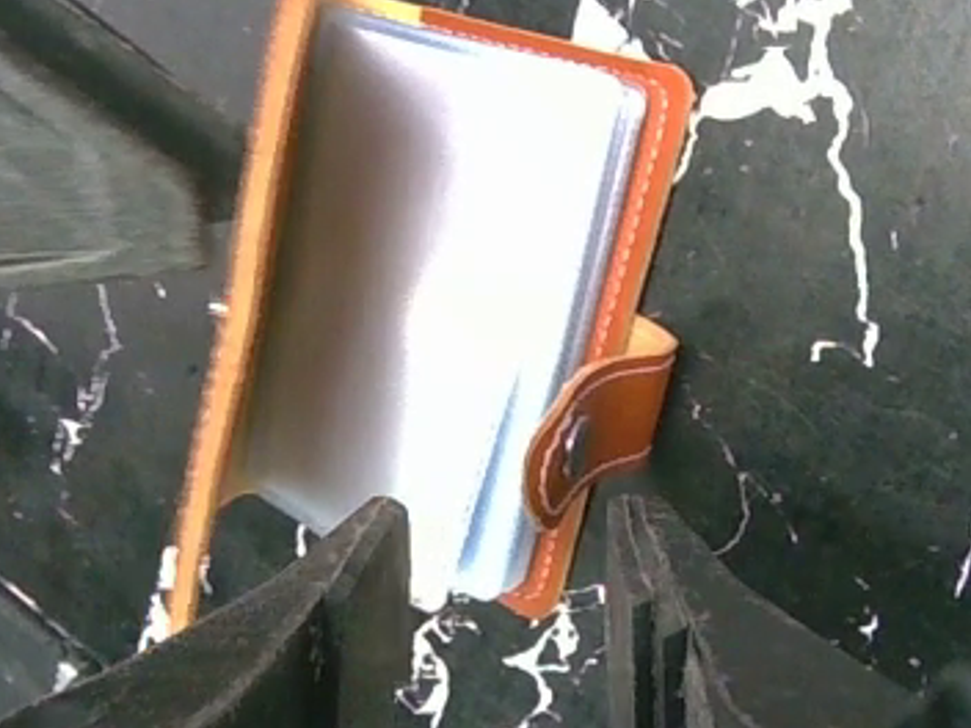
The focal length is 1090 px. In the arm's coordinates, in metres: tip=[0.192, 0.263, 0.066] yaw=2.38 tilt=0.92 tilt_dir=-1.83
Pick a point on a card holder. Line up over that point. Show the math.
Card holder: at (597, 431)
Spot straight below the gripper: (655, 464)
Error right in the picture ≈ -0.003 m
Error up in the picture ≈ 0.007 m
Picture right, in the arm's axes = (cos(yaw), sin(yaw)) = (cos(2.38), sin(2.38)) = (-0.724, 0.690)
Picture up, in the arm's axes = (-sin(yaw), cos(yaw)) = (-0.690, -0.724)
Move = error right * picture right + error up * picture up = -0.003 * (-0.724, 0.690) + 0.007 * (-0.690, -0.724) = (-0.003, -0.007) m
Target = tip + move = (0.192, 0.263) + (-0.003, -0.007) = (0.189, 0.256) m
Distance to move = sqrt((-0.003)^2 + (-0.007)^2) = 0.008 m
Lined up before moving (within 0.02 m)? 0.008 < 0.02, so yes
